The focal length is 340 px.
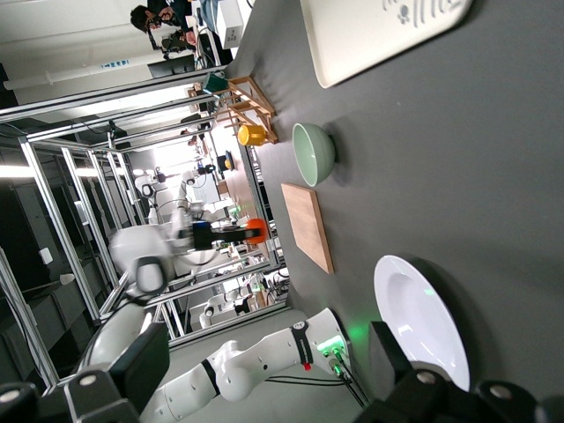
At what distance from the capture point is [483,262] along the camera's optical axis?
1.239 ft

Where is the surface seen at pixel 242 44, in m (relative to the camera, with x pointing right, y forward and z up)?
(-0.150, 1.204, 0.597)

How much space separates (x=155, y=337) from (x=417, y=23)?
0.393m

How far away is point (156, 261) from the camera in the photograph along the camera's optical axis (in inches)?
23.03

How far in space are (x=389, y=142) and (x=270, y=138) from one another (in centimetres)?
69.3

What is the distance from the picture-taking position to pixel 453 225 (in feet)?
1.341

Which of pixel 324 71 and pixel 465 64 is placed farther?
pixel 324 71

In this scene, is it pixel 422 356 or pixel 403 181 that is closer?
pixel 403 181

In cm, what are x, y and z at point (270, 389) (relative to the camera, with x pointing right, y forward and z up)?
(-4.7, 113.1, -59.2)

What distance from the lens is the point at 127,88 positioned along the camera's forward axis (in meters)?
1.434

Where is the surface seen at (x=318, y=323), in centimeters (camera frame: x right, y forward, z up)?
(10.3, 104.8, -34.3)

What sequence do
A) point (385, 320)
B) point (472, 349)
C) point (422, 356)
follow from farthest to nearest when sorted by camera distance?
point (385, 320)
point (422, 356)
point (472, 349)

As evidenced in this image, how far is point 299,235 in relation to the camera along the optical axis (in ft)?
3.837

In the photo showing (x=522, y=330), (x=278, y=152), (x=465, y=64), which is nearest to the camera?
(x=465, y=64)

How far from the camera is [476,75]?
31.7 cm

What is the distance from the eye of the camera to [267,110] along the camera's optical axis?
105.4 cm

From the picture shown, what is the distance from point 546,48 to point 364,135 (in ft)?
1.021

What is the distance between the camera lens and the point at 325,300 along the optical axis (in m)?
1.126

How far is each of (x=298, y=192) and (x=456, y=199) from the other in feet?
2.119

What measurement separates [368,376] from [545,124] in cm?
81.1

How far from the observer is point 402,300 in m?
0.564

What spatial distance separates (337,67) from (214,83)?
0.768 metres

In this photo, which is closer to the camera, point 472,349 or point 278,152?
point 472,349
